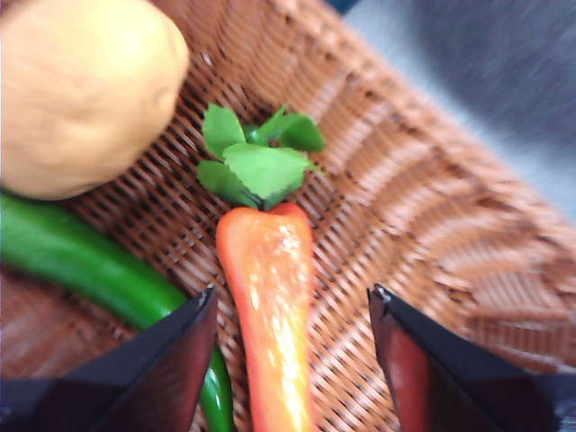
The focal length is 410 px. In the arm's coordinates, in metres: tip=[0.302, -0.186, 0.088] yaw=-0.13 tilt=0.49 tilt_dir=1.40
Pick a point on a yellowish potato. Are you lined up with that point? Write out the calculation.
Yellowish potato: at (94, 67)
Spot straight below the gripper: (293, 293)
Offset right in the picture ≈ -0.070 m
Offset up in the picture ≈ 0.083 m
Picture right, in the arm's axes = (cos(yaw), sin(yaw)) = (cos(-0.13), sin(-0.13)) = (0.992, -0.130)
Picture up, in the arm's axes = (-sin(yaw), cos(yaw)) = (0.130, 0.992)
Move = offset right × picture right + offset up × picture up = -0.070 × (0.992, -0.130) + 0.083 × (0.130, 0.992) = (-0.059, 0.091) m
New position = tip + move = (0.302, -0.186) + (-0.059, 0.091) = (0.243, -0.095) m
Distance to move = √((-0.059)² + 0.091²) = 0.108 m
Lined up (within 0.02 m)? 0.108 ≥ 0.02, so no
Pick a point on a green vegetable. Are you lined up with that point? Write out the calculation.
Green vegetable: at (258, 171)
Spot straight below the gripper: (293, 293)
Offset right in the picture ≈ -0.012 m
Offset up in the picture ≈ 0.043 m
Picture right, in the arm's axes = (cos(yaw), sin(yaw)) = (cos(-0.13), sin(-0.13)) = (0.992, -0.130)
Picture up, in the arm's axes = (-sin(yaw), cos(yaw)) = (0.130, 0.992)
Move = offset right × picture right + offset up × picture up = -0.012 × (0.992, -0.130) + 0.043 × (0.130, 0.992) = (-0.006, 0.044) m
New position = tip + move = (0.302, -0.186) + (-0.006, 0.044) = (0.296, -0.142) m
Distance to move = √((-0.006)² + 0.044²) = 0.044 m
Lined up (within 0.02 m)? 0.044 ≥ 0.02, so no
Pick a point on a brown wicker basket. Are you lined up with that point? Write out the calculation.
Brown wicker basket: at (415, 211)
Spot straight below the gripper: (293, 293)
Offset right in the picture ≈ 0.057 m
Offset up in the picture ≈ 0.036 m
Picture right, in the arm's axes = (cos(yaw), sin(yaw)) = (cos(-0.13), sin(-0.13)) = (0.992, -0.130)
Picture up, in the arm's axes = (-sin(yaw), cos(yaw)) = (0.130, 0.992)
Move = offset right × picture right + offset up × picture up = 0.057 × (0.992, -0.130) + 0.036 × (0.130, 0.992) = (0.061, 0.028) m
New position = tip + move = (0.302, -0.186) + (0.061, 0.028) = (0.363, -0.158) m
Distance to move = √(0.061² + 0.028²) = 0.067 m
Lined up (within 0.02 m)? 0.067 ≥ 0.02, so no
